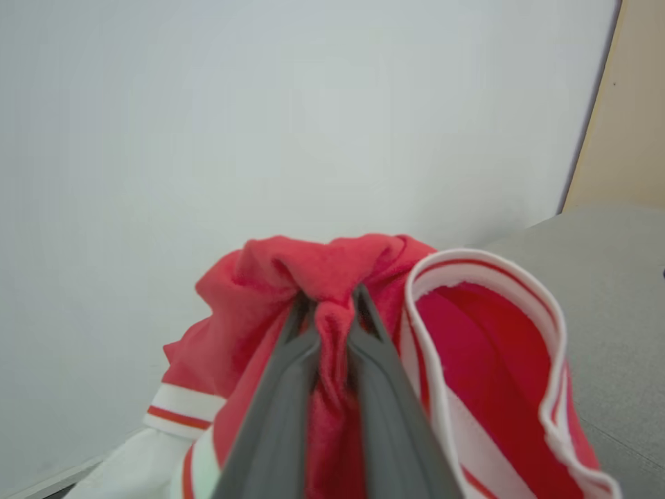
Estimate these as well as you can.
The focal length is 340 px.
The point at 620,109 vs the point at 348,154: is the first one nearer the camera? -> no
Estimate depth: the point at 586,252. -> ~67.8 cm
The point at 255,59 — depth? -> ~52.7 cm
